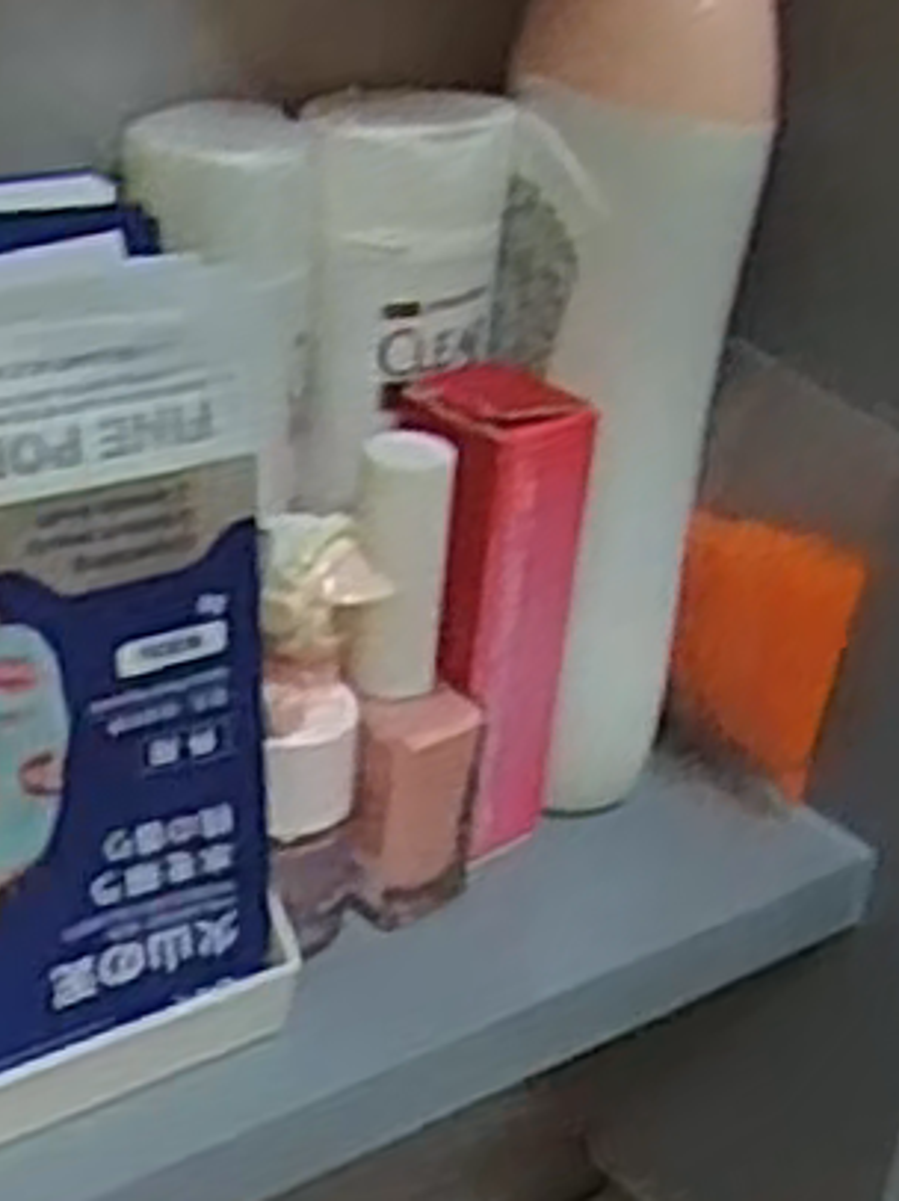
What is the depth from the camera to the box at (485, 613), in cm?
37.2
